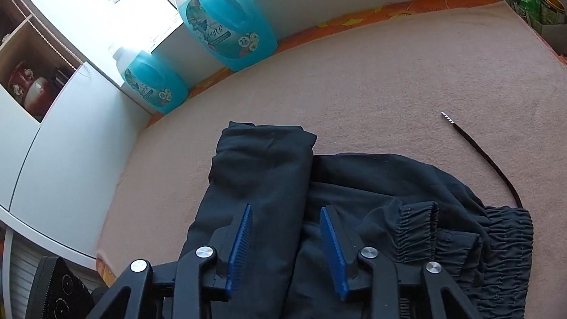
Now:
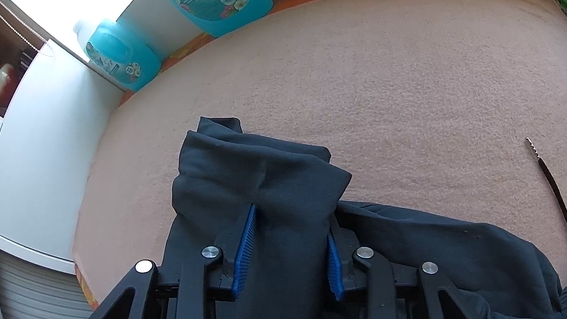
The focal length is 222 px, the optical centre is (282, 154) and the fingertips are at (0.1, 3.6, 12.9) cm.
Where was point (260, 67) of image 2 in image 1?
[268, 92]
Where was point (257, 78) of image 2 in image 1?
[266, 99]
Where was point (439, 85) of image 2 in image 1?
[378, 91]
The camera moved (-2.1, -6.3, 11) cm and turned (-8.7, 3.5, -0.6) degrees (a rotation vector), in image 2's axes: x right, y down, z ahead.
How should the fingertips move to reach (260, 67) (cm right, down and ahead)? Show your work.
In image 1: (268, 92)
Lens distortion: too large to triangulate
Depth ≈ 25.7 cm
Right of the camera ≈ -2.7 cm
Down from the camera ≈ -10.7 cm
From the fingertips = (right, down, depth) - fingertips = (-2.7, -10.7, 25.7) - (0.1, 3.6, 12.9) = (-2.8, -14.3, 12.8) cm
Is that point where the fingertips would close? no
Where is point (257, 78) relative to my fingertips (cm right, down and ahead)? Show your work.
In image 1: (266, 99)
Lens distortion: too large to triangulate
Depth ≈ 24.8 cm
Right of the camera ≈ -2.9 cm
Down from the camera ≈ -8.9 cm
From the fingertips = (right, down, depth) - fingertips = (-2.9, -8.9, 24.8) - (0.1, 3.6, 12.9) = (-3.0, -12.5, 11.9) cm
Is that point where the fingertips would close? no
